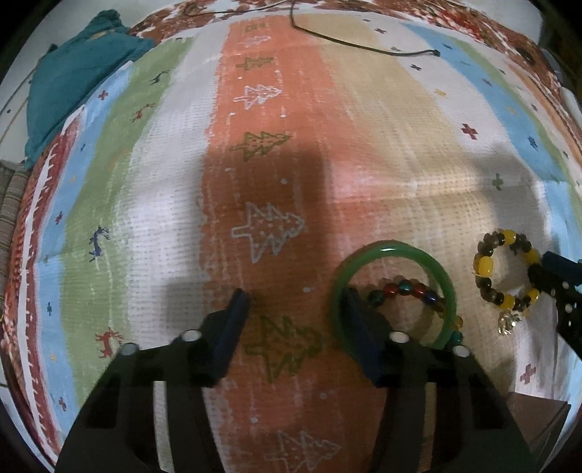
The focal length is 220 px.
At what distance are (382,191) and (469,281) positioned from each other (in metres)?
0.09

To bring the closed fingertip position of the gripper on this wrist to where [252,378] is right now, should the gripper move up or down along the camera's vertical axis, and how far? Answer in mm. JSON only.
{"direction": "down", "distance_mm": 39}

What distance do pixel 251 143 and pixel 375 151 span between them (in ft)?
0.29

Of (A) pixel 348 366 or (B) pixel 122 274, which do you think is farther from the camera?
(B) pixel 122 274

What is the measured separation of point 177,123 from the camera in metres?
0.16

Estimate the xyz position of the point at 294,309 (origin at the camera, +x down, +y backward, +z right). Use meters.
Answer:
(0.037, -0.114, 0.000)

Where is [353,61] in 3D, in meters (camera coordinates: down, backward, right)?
(-0.196, -0.181, 0.064)

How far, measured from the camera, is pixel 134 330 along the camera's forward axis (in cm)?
11.3

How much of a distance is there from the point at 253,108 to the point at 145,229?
12.8cm

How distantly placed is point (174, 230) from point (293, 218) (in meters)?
0.08

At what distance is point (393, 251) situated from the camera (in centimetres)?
12.1

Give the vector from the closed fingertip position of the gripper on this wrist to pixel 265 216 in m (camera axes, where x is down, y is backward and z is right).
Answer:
(-0.049, -0.001, -0.017)

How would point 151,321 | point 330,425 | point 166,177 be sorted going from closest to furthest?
point 330,425
point 151,321
point 166,177

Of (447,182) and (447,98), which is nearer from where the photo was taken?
(447,182)

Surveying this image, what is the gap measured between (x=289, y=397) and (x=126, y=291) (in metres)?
0.13

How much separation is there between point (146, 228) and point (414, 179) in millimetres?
189

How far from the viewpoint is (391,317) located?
112mm

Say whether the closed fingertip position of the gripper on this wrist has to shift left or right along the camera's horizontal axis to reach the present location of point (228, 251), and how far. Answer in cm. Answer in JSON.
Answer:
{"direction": "left", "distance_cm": 3.8}

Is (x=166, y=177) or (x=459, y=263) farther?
(x=166, y=177)

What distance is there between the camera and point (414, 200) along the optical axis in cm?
13.0

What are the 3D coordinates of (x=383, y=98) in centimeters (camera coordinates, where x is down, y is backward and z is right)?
(-12.8, -16.1, 8.0)

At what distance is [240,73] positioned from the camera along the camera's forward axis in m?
0.18

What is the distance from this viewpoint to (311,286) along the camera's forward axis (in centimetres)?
11.8

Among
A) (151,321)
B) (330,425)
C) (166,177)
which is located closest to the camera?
(330,425)

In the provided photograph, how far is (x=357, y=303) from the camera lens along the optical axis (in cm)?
9.8

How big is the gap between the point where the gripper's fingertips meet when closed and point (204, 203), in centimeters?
8.2

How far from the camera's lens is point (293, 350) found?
0.11m
